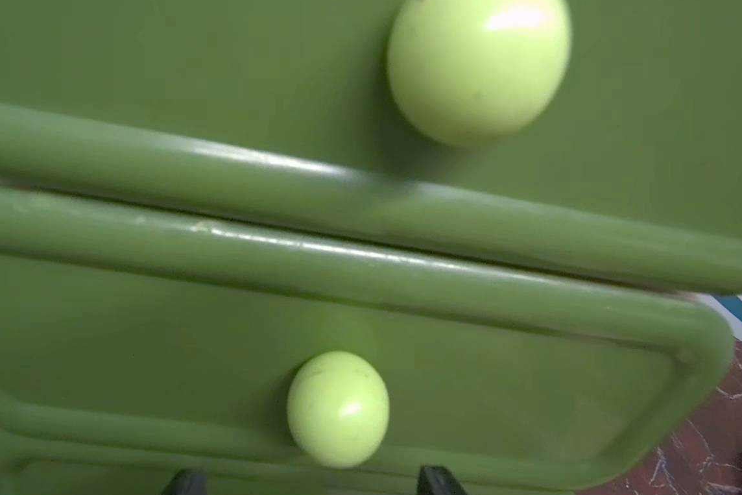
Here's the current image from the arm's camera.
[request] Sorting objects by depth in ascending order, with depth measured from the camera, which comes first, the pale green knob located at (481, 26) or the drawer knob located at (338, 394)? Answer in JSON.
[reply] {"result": "the pale green knob"}
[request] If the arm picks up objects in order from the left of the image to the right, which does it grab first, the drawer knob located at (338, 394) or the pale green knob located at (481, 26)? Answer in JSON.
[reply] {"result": "the drawer knob"}
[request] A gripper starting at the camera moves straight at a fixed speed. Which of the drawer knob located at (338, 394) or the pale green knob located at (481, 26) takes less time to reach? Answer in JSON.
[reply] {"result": "the pale green knob"}
